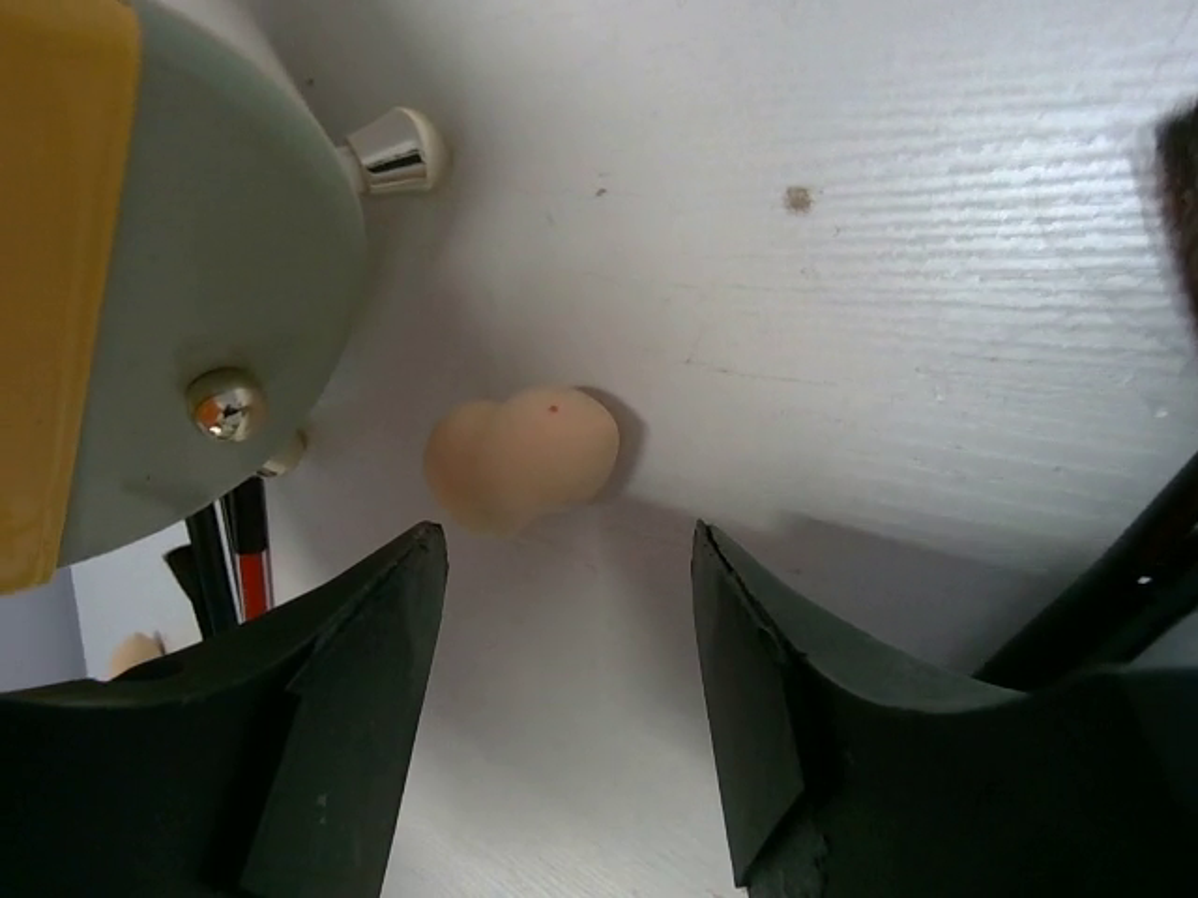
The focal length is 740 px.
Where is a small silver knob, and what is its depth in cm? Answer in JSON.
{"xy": [227, 403], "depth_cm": 22.0}
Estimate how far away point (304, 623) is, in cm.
9.1
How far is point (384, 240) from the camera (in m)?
0.254
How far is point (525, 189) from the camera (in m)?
0.205
